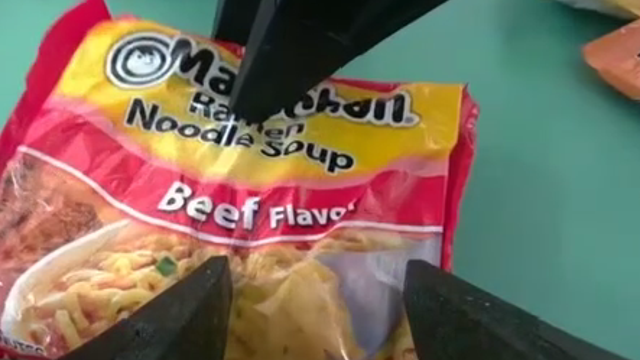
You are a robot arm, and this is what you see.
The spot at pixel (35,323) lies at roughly 9.0cm from the camera.
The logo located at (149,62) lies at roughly 12.7cm from the camera.
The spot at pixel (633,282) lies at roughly 13.7cm from the camera.
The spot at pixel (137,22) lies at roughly 13.4cm from the camera.
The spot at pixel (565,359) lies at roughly 6.4cm from the camera.
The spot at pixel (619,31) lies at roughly 19.2cm from the camera.
